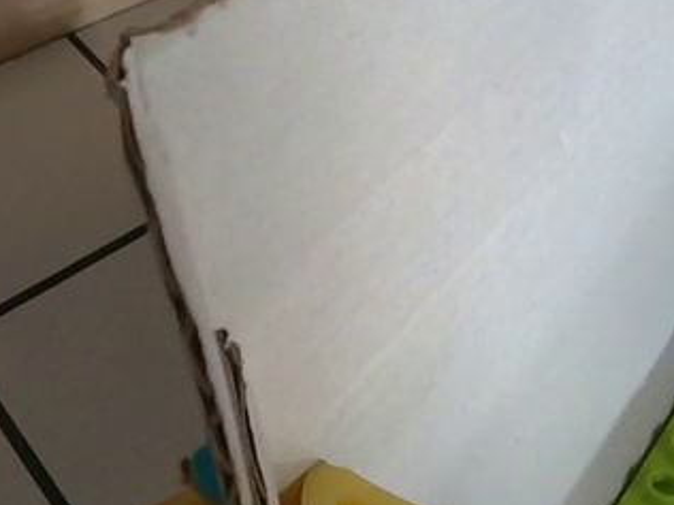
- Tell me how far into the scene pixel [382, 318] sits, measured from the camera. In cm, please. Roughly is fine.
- 10 cm
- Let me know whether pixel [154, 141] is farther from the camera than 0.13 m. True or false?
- false
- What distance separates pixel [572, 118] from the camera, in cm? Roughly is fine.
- 13 cm
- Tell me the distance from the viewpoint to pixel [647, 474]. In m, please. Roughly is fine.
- 0.23 m
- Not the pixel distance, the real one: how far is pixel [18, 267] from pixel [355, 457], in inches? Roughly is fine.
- 7 in
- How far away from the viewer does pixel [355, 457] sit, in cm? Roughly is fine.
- 10 cm
